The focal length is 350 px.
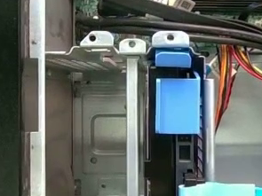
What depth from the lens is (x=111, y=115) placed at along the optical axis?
319mm

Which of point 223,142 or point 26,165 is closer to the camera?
point 26,165

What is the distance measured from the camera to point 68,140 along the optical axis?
12.02 inches

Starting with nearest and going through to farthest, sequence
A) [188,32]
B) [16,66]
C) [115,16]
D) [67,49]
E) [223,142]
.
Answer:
1. [16,66]
2. [188,32]
3. [115,16]
4. [67,49]
5. [223,142]

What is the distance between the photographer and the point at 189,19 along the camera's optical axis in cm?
23.1

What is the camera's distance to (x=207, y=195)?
15.8 centimetres

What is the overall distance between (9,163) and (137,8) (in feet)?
0.435

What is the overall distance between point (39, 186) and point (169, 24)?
0.131m

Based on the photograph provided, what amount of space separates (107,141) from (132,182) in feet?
0.500

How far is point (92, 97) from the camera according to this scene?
12.59 inches

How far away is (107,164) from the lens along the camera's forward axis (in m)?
0.320

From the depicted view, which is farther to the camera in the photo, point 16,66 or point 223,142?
point 223,142

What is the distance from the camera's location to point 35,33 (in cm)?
15.6

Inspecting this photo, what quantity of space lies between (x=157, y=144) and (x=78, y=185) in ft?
0.565

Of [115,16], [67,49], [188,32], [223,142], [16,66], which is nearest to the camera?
[16,66]

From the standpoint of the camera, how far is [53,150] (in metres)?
0.257

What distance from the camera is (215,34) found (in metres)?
0.232

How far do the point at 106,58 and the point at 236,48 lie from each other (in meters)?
0.099

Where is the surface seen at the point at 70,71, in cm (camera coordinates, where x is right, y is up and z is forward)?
(-5.0, 2.3, 30.4)

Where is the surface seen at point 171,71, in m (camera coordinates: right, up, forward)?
(0.019, 0.013, 0.165)

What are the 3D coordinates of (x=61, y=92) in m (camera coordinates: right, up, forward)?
(-0.054, 0.004, 0.286)

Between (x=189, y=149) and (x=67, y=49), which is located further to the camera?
(x=67, y=49)
